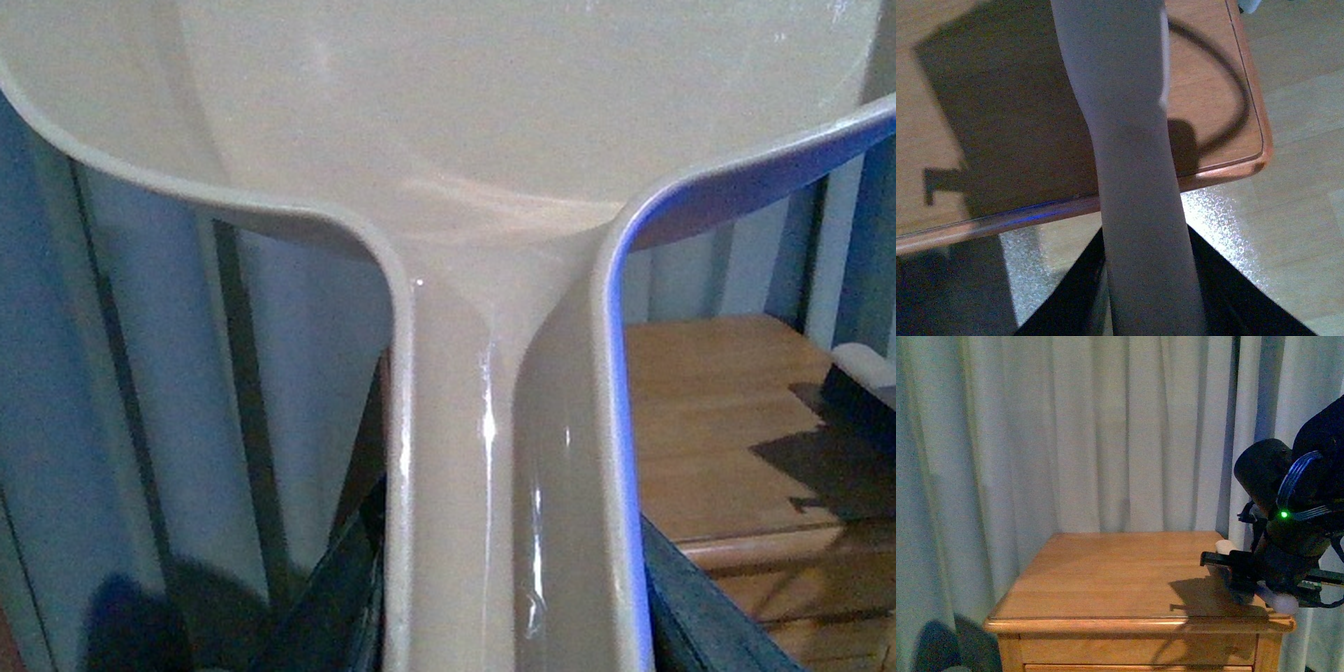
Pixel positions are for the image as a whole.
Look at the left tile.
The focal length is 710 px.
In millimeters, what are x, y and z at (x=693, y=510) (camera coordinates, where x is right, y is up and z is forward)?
(188, -134, 536)

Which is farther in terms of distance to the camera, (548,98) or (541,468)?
(548,98)

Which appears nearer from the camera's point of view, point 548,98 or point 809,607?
point 548,98

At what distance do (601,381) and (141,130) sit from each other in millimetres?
133

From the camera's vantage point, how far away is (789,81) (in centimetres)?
16.1

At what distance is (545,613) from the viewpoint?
83 millimetres

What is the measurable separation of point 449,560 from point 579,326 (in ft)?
0.103

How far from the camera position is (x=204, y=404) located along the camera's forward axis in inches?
29.94

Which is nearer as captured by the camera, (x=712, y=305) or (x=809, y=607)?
(x=809, y=607)

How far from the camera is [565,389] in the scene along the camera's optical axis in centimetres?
8.4

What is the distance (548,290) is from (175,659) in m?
0.994

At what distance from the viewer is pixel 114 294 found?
2.321 feet

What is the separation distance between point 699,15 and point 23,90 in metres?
0.146

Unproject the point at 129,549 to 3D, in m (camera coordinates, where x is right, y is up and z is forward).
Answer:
(-0.392, -0.263, 0.844)

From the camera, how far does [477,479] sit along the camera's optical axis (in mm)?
90

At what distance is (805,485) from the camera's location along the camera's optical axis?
0.556 meters

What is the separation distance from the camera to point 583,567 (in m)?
0.075

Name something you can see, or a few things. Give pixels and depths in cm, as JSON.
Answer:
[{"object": "wooden table", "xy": [712, 446], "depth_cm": 61.8}, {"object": "brush", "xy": [888, 412], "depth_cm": 65.6}, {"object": "cream dustpan", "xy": [518, 78], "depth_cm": 17.3}]
